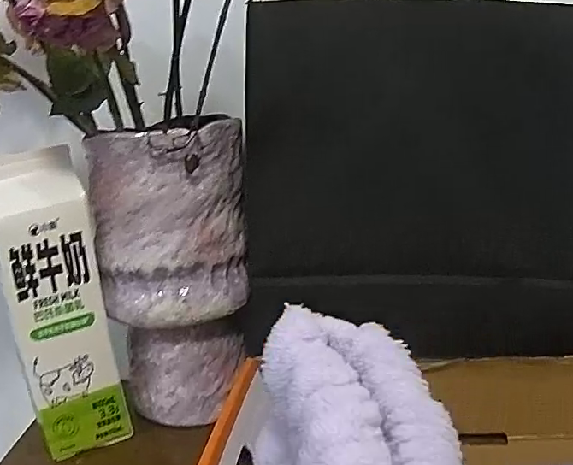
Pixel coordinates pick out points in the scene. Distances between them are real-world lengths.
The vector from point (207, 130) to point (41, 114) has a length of 227 millimetres.
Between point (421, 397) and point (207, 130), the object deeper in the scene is point (207, 130).
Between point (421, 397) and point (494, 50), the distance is 333 millimetres.
